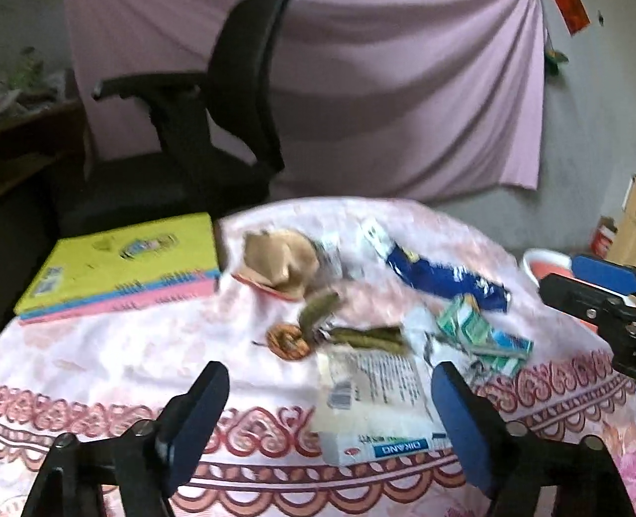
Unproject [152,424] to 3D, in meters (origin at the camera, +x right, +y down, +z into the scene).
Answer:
(-0.047, 0.045, 0.067)

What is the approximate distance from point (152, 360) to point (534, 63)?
1608mm

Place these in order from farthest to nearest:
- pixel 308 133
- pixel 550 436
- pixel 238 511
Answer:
pixel 308 133
pixel 550 436
pixel 238 511

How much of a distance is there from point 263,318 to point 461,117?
1162mm

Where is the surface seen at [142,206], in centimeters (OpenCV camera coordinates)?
(-27.7, -8.7, 42.3)

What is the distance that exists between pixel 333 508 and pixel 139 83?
45.7 cm

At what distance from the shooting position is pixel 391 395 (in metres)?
0.142

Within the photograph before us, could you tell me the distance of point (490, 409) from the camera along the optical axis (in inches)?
2.81

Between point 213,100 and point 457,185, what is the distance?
0.989 metres

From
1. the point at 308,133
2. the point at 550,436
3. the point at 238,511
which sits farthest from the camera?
the point at 308,133

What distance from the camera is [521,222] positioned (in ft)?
4.623

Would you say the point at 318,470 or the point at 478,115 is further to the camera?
the point at 478,115

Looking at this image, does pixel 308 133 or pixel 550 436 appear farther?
pixel 308 133

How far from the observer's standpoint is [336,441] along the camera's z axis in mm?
123

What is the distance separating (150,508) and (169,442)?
2.2 cm

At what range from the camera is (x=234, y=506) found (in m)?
0.094

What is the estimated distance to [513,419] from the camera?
0.416ft

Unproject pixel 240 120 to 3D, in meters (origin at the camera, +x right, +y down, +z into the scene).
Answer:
(-0.174, -0.312, 0.623)

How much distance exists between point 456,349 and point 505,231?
62.05 inches

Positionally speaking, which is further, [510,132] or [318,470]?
[510,132]

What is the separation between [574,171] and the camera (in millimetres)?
1310

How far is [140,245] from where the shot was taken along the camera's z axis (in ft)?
0.877

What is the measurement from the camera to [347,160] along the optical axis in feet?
3.382
